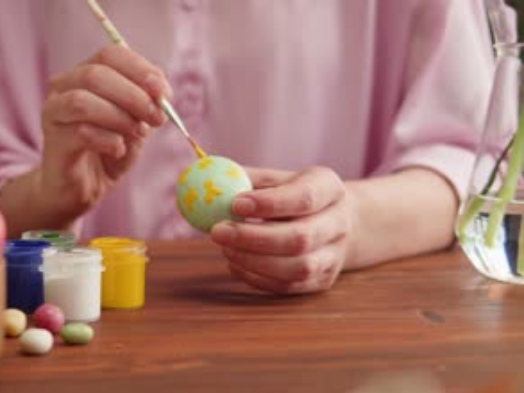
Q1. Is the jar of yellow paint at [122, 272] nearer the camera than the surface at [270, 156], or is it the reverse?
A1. the jar of yellow paint at [122, 272]

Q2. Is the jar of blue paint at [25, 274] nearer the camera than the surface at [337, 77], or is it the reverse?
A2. the jar of blue paint at [25, 274]

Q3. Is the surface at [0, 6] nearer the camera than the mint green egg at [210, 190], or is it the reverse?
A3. the mint green egg at [210, 190]

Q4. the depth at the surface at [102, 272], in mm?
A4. 1032 mm

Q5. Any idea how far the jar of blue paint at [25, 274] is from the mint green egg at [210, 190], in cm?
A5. 13.9 cm

